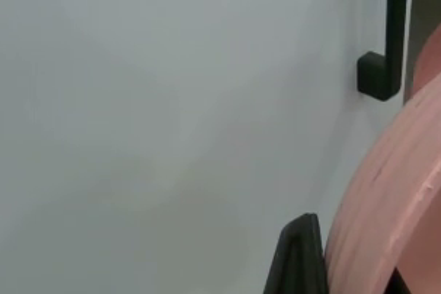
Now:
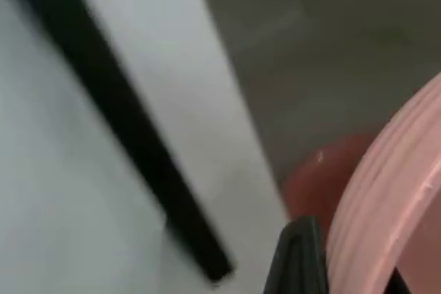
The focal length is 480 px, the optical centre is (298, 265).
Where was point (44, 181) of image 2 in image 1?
[352, 20]
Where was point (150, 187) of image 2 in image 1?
[391, 36]
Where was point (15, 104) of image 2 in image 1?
out of view
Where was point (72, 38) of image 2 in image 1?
out of view
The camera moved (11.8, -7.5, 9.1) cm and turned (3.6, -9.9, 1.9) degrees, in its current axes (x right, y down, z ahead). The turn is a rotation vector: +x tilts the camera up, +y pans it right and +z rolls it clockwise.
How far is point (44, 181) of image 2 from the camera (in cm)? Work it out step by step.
Same point in image 1: (352, 20)
Lens distortion: small
With the camera's turn undone = (352, 20) rotated by (-3.6, 9.9, -1.9) degrees = (428, 47)
Parallax in x = 428 − 44 = 384 px
Pixels from centre = 428 − 298 = 130 px
Depth = (focal length × move right − pixels from centre × move ahead) ÷ parallax = (480 × 11.8 − 130 × 9.1) ÷ 384 = (5664 − 1183) ÷ 384 = 4481 ÷ 384 = 11.7 cm
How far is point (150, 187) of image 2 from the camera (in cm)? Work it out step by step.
Same point in image 1: (391, 36)
Lens distortion: small
With the camera's turn undone = (391, 36) rotated by (-3.6, 9.9, -1.9) degrees = (469, 58)
Parallax in x = 469 − 150 = 319 px
Pixels from centre = 469 − 298 = 171 px
Depth = (focal length × move right − pixels from centre × move ahead) ÷ parallax = (480 × 11.8 − 171 × 9.1) ÷ 319 = (5664 − 1556.1) ÷ 319 = 4107.9 ÷ 319 = 12.9 cm
